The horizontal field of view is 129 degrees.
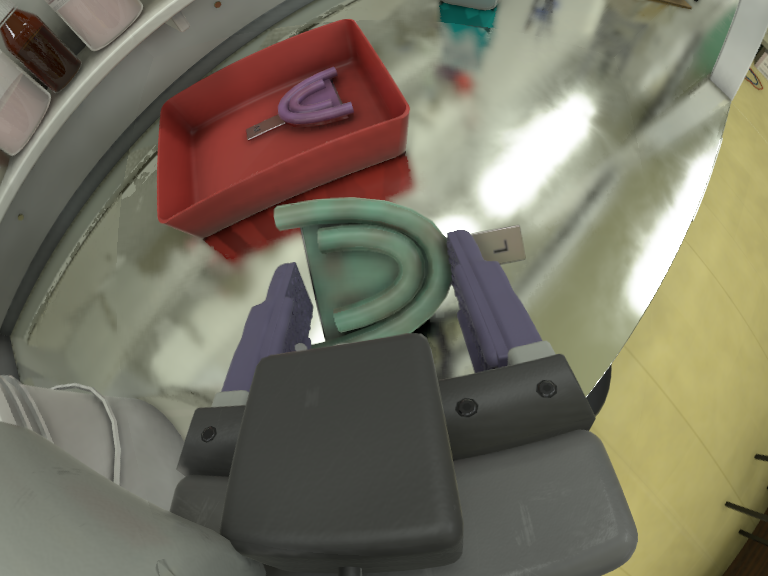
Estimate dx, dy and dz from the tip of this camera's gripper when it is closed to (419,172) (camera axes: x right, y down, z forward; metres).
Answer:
(0.035, -0.095, 0.132)

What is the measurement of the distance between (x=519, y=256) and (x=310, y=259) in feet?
0.339

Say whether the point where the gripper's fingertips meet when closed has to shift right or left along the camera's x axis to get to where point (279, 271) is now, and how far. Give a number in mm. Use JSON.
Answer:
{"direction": "left", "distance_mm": 42}

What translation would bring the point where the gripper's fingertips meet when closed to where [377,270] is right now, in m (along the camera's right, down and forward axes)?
(0.001, 0.000, 0.002)

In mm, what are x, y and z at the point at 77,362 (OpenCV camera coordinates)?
(-375, 91, 291)

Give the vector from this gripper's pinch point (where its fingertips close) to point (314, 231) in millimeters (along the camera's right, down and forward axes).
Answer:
(-29, -19, 1)

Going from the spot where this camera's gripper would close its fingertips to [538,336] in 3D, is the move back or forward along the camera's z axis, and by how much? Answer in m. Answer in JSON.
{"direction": "back", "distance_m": 0.069}

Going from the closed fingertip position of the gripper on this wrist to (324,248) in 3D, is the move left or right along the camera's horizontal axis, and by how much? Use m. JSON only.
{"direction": "left", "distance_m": 0.023}

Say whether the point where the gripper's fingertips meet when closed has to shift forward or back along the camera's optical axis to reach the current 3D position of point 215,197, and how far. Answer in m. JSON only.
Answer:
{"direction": "forward", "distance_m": 0.085}

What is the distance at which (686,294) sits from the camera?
1.009 m

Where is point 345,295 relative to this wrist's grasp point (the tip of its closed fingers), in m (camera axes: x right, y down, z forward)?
(-0.014, 0.011, 0.004)

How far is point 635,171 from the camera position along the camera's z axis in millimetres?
268

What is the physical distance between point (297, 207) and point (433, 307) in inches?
3.06

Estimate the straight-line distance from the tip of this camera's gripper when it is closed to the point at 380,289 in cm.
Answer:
0.9

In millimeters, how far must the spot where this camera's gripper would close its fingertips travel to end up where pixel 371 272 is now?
3

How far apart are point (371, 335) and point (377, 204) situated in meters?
0.060

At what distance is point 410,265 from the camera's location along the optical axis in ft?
0.496

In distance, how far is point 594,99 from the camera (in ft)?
0.958

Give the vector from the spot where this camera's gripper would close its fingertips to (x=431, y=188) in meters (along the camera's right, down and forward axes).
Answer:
(0.045, -0.078, 0.127)

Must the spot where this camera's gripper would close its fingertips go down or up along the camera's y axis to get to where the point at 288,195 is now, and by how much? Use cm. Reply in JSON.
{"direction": "up", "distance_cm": 7.5}
